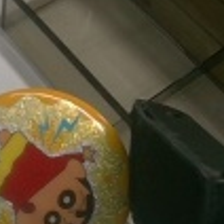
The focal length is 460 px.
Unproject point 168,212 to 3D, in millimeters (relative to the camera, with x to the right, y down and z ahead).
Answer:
(9, 17, 82)

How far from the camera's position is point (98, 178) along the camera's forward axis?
8.9 cm

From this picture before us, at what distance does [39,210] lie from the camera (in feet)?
0.276

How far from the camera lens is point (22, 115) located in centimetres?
8.7

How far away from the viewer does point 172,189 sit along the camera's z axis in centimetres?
8.1

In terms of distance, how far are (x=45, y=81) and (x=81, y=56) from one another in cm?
2.2

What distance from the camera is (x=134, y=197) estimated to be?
0.092m

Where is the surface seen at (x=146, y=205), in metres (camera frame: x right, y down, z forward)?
(0.006, 0.017, 0.088)

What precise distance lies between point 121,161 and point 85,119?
0.011m

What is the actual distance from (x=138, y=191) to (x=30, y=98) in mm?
27

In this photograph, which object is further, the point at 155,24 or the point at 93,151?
the point at 155,24

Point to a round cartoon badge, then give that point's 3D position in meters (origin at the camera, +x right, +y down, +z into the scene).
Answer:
(34, 182), at (-0.014, 0.013, 0.084)

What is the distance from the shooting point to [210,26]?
0.219 metres

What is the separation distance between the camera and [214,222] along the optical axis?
0.074 metres

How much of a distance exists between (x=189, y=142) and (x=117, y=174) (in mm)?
16

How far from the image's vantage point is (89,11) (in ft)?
0.756
